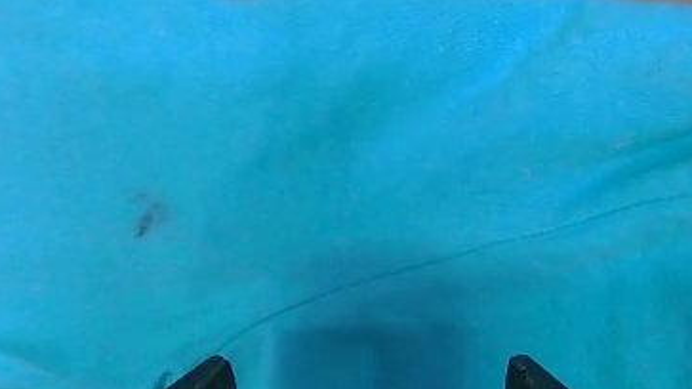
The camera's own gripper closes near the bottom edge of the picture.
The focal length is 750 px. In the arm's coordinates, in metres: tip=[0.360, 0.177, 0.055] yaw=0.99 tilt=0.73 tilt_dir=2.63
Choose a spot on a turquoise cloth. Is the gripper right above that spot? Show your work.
Turquoise cloth: at (71, 178)
Going straight down, the gripper lands at: (380, 337)
Gap right in the picture ≈ -0.074 m
Gap up in the picture ≈ 0.040 m
Picture right, in the arm's axes = (cos(yaw), sin(yaw)) = (cos(0.99), sin(0.99)) = (0.549, 0.836)
Picture up, in the arm's axes = (-sin(yaw), cos(yaw)) = (-0.836, 0.549)
Move = gap right × picture right + gap up × picture up = -0.074 × (0.549, 0.836) + 0.040 × (-0.836, 0.549) = (-0.074, -0.040) m
New position = tip + move = (0.360, 0.177) + (-0.074, -0.040) = (0.286, 0.137) m
Length of the move = √((-0.074)² + (-0.040)²) = 0.084 m
Lined up (within 0.02 m)? 0.084 ≥ 0.02, so no
